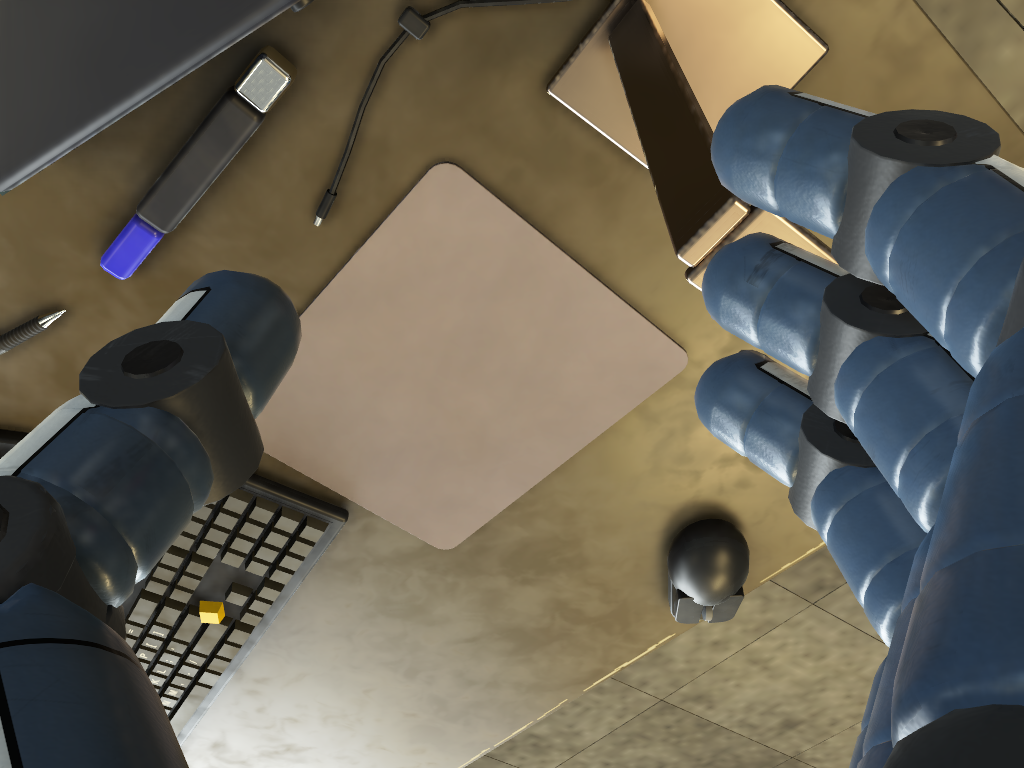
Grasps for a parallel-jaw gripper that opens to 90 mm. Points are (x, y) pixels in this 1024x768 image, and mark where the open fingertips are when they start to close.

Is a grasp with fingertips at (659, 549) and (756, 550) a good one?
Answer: Yes

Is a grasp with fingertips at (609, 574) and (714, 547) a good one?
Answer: No

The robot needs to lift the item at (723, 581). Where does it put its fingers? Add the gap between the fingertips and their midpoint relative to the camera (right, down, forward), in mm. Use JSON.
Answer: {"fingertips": [[652, 579], [757, 571]], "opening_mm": 80, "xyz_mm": [150, 149, 648]}

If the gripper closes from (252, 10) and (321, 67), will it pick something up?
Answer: No

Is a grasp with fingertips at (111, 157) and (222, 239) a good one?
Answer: Yes

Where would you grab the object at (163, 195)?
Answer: [[156, 140], [229, 196]]

